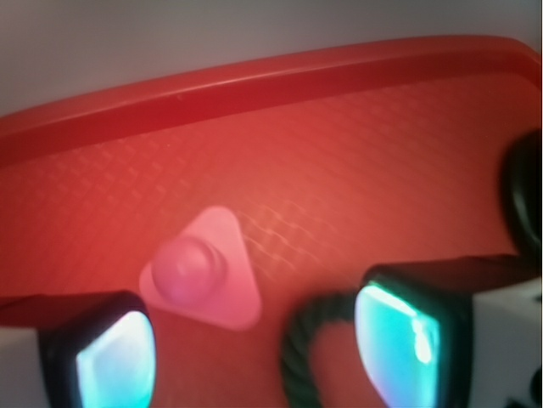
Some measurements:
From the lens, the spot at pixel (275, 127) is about 14.3 centimeters away.
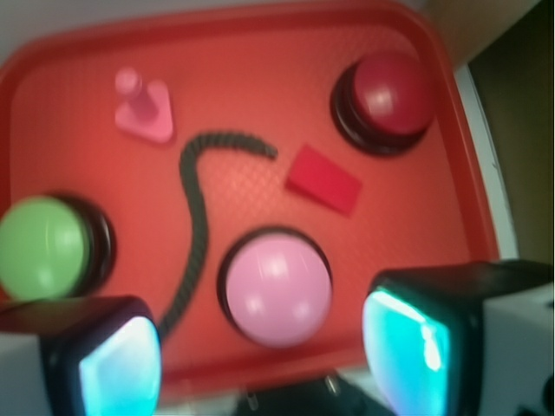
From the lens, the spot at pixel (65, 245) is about 19.1 centimeters away.
